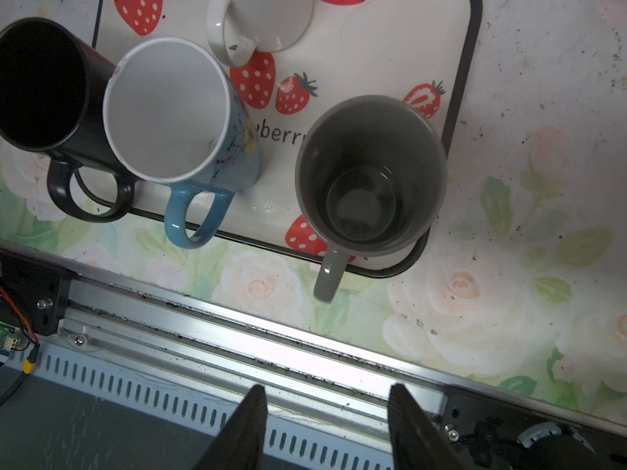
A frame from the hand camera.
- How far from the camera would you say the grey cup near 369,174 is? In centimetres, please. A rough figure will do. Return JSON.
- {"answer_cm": 24}
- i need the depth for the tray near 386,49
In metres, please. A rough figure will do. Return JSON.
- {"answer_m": 0.25}
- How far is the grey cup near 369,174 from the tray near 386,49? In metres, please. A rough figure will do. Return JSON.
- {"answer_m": 0.11}
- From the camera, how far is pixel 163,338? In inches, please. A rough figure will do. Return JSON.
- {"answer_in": 11}
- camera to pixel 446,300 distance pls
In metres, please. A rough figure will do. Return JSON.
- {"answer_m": 0.24}
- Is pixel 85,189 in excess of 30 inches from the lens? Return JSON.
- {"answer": false}
